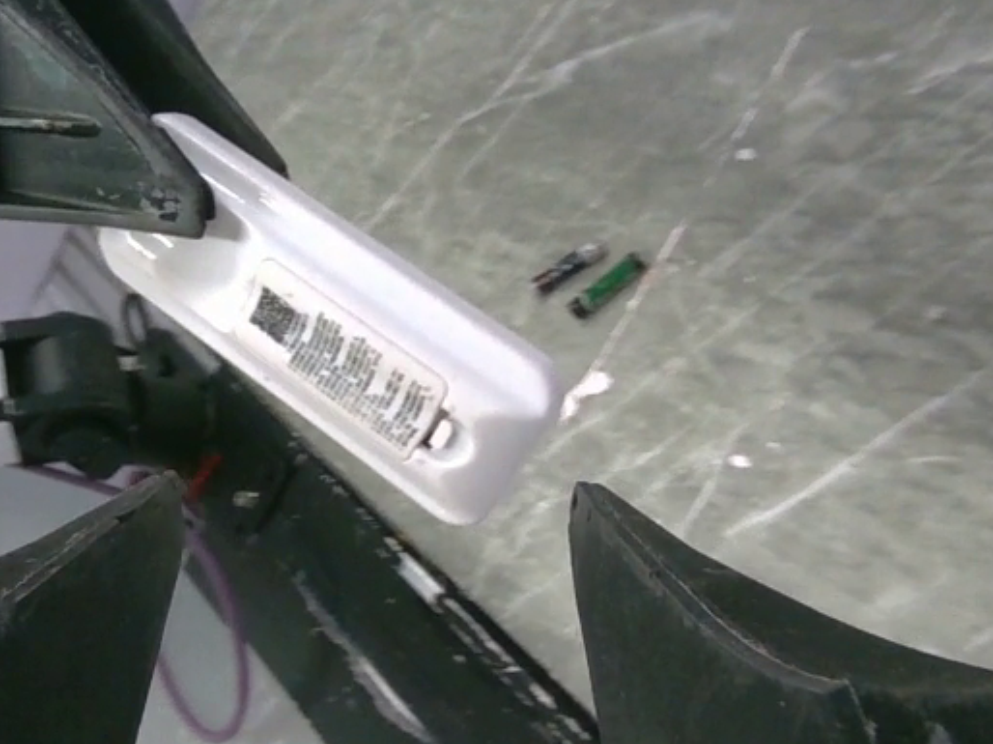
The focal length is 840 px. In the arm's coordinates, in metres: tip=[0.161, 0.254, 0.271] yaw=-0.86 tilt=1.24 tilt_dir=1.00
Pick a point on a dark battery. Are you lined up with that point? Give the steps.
Dark battery: at (592, 250)
Going straight down, the gripper lands at: (806, 563)
Offset right in the picture ≈ -0.080 m
Offset up in the picture ≈ 0.157 m
Picture right, in the arm's axes = (cos(yaw), sin(yaw)) = (cos(-0.86), sin(-0.86)) = (0.652, -0.758)
Picture up, in the arm's axes = (-sin(yaw), cos(yaw)) = (0.758, 0.652)
Move = offset right * picture right + offset up * picture up = -0.080 * (0.652, -0.758) + 0.157 * (0.758, 0.652) = (0.067, 0.163) m
New position = tip + move = (0.161, 0.254) + (0.067, 0.163) = (0.228, 0.417) m
Distance to move = sqrt(0.067^2 + 0.163^2) = 0.176 m
Lined up (within 0.02 m)? 0.176 >= 0.02, so no
